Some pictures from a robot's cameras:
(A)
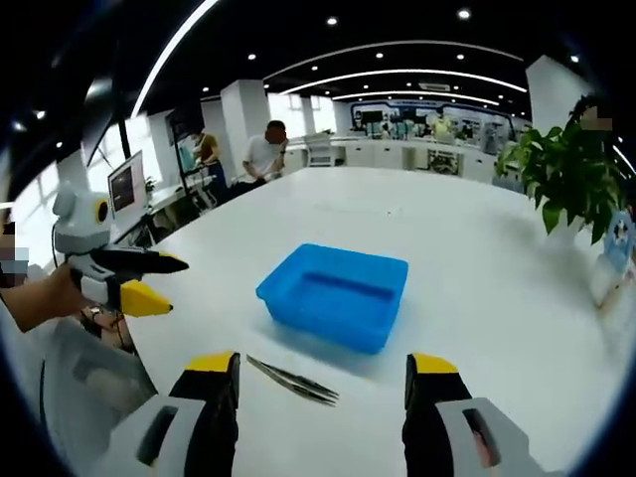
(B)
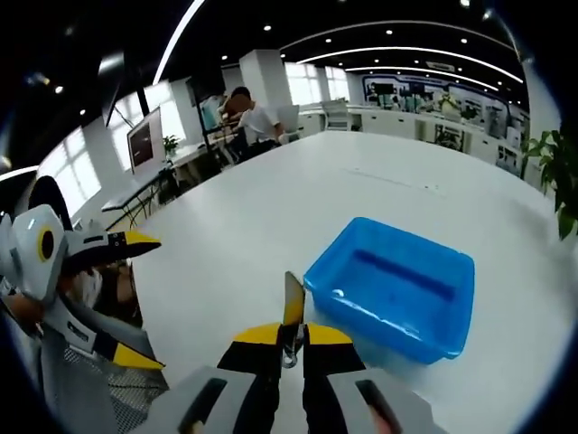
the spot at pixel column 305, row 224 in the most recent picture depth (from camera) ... 13.5 inches
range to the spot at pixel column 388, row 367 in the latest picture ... 5.3 inches
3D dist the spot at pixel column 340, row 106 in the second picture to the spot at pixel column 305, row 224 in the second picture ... 110.2 inches
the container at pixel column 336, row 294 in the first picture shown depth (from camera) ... 12.2 inches
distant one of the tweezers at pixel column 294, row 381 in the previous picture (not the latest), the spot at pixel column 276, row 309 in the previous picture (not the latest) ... the spot at pixel column 276, row 309 in the previous picture (not the latest)
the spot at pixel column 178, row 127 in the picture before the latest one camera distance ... 52.3 inches
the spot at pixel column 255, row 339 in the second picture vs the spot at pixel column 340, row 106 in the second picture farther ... the spot at pixel column 340, row 106 in the second picture
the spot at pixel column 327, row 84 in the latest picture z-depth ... 182.5 inches
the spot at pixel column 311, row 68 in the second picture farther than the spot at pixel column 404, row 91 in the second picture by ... 29.5 inches
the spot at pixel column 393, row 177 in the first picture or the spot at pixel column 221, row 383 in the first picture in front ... the spot at pixel column 221, row 383 in the first picture
